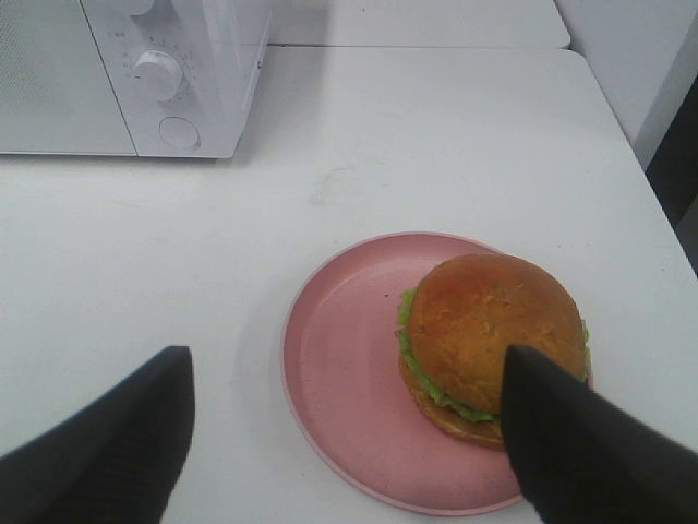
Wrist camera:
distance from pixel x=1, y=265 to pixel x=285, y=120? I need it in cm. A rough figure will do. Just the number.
30
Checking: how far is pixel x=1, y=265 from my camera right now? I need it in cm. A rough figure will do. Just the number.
46
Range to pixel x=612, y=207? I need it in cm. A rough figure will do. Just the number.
50
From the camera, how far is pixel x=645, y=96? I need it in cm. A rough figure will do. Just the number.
54
